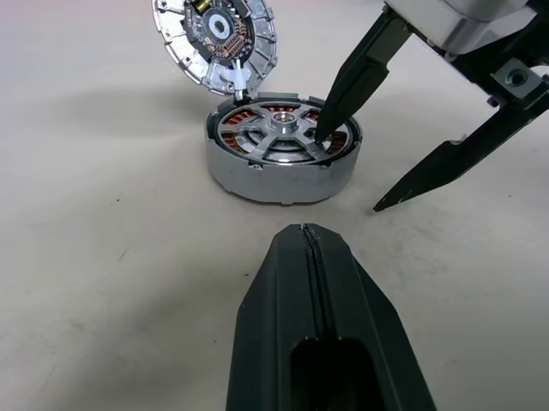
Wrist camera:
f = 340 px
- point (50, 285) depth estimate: 140 mm
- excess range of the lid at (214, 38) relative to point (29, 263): 67 mm
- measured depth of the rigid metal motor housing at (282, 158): 182 mm
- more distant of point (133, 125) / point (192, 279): Point (133, 125)
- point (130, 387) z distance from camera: 113 mm
